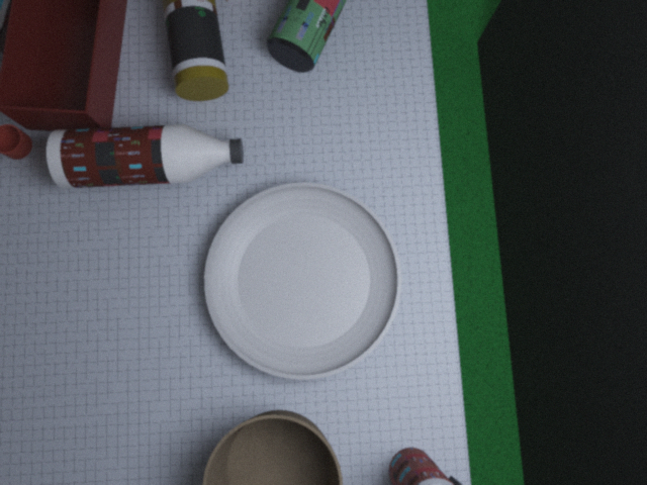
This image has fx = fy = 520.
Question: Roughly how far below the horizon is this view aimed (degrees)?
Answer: 81 deg.

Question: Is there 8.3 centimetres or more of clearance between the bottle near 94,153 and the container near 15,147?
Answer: No.

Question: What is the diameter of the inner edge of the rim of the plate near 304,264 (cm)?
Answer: 22.3 centimetres.

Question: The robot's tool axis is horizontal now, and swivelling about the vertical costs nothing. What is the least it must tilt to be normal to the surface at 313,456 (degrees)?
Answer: 90 deg.

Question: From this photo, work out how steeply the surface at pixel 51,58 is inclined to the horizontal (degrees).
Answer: 0 deg.

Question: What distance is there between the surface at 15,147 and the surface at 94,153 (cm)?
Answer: 14.4 centimetres.

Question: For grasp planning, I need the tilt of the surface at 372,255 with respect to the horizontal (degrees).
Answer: 21 deg.

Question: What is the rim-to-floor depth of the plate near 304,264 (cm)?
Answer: 2.5 centimetres.

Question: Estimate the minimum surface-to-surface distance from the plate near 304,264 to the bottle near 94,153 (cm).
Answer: 4.1 centimetres.

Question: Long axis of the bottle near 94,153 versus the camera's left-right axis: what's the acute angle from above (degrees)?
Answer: 3 deg.

